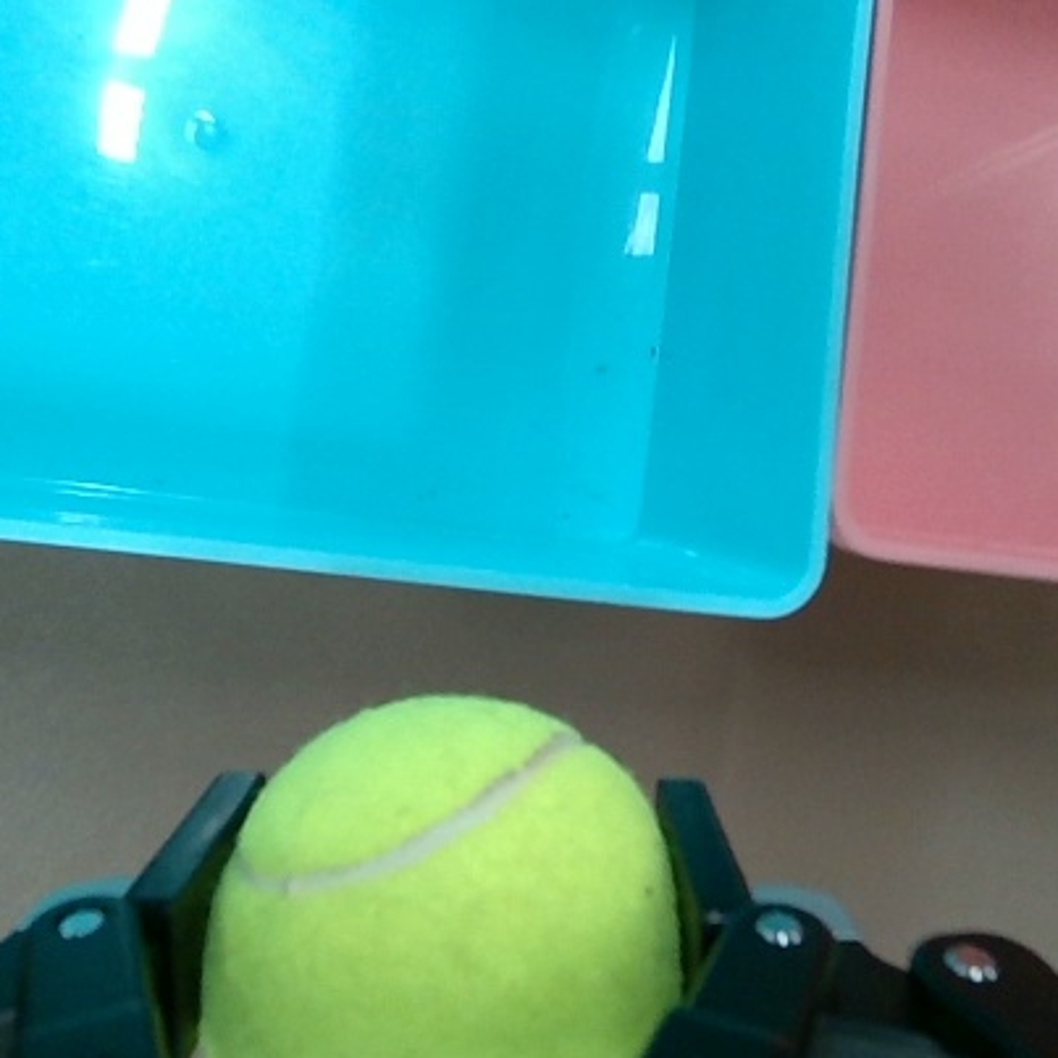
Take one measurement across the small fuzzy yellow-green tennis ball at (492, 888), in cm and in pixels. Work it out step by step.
True size ≈ 5.7 cm
Opposite edges: (219, 888), (673, 888)
Size in pixels = 673 − 219 = 454 px
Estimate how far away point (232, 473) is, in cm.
29.4
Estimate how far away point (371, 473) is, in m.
0.302
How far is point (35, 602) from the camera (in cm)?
28.0
